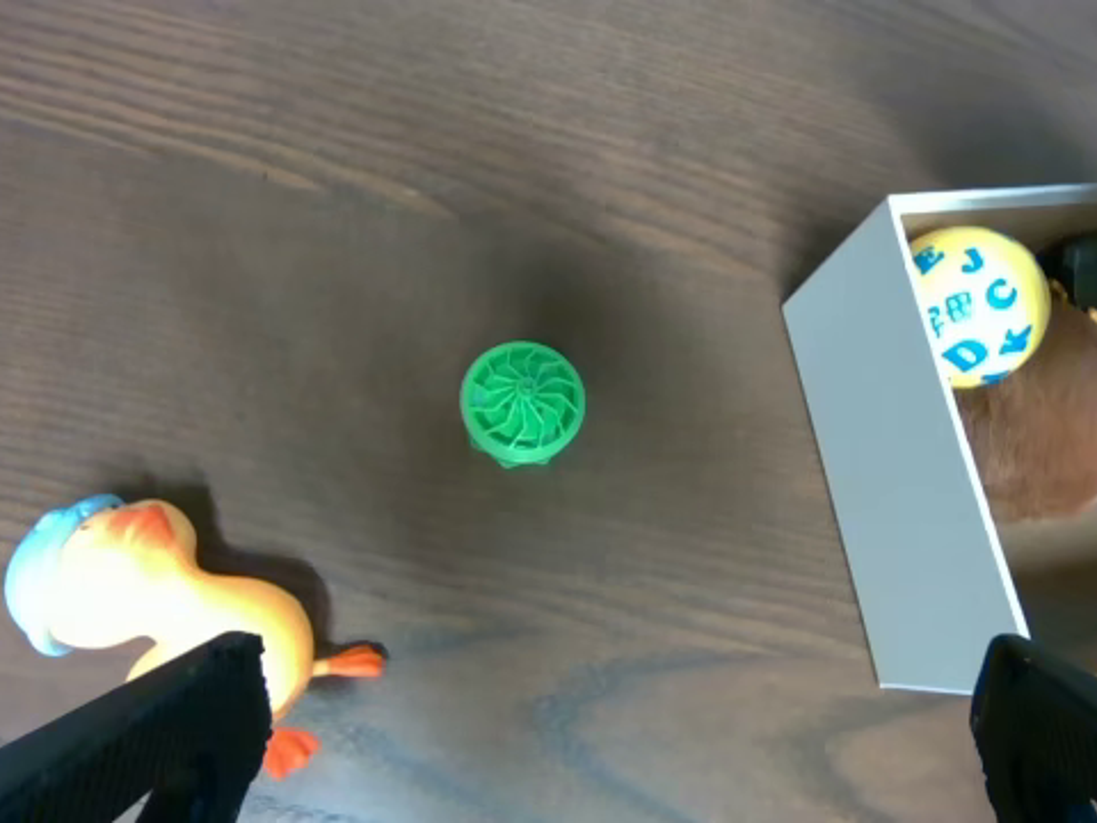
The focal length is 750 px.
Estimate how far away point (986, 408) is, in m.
0.322
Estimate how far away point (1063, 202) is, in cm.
30.5
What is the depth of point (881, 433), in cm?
30.3
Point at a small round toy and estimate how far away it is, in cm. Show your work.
Position in the image: (979, 275)
Opposite edges: (965, 227), (1007, 374)
Size in the image = √((1007 − 965)² + (374 − 227)²) = 153 px
Actual size ≈ 6.1 cm
Depth = focal length × actual size ÷ size in the image = 750 × 6.1 ÷ 153 = 29.9 cm
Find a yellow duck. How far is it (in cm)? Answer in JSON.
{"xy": [110, 584], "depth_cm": 24.2}
